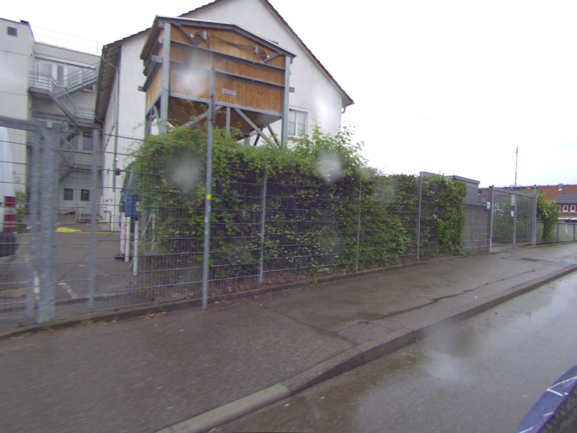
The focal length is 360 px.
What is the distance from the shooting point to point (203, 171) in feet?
16.0

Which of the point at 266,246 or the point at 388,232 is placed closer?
the point at 266,246

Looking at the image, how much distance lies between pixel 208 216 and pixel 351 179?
3.34 meters

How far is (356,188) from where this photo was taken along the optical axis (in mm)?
7361

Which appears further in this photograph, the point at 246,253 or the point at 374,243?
the point at 374,243

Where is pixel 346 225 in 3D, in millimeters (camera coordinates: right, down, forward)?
(1154, 176, 7201)

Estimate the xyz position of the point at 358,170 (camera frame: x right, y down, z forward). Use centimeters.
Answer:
(136, -87, 707)

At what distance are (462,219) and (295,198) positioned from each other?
6658mm

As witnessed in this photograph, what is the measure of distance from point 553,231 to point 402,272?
14.6 m

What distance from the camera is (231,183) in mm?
5750

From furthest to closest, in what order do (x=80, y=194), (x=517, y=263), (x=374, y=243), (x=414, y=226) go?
(x=517, y=263), (x=414, y=226), (x=374, y=243), (x=80, y=194)

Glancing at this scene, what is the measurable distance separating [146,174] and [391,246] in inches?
225

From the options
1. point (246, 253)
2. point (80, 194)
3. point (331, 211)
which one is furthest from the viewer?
point (331, 211)

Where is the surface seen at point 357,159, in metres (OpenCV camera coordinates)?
(1.36, -1.08, 7.12)

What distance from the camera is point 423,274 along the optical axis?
7787 mm

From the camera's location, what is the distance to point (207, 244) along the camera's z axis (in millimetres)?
5087

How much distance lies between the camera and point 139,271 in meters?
6.79

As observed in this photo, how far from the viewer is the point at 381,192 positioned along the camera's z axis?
314 inches

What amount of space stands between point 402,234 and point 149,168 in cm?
587

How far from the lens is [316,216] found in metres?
6.57

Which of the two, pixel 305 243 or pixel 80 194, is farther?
pixel 305 243

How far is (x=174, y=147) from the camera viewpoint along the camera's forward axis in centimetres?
470

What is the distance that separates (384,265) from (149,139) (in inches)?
220
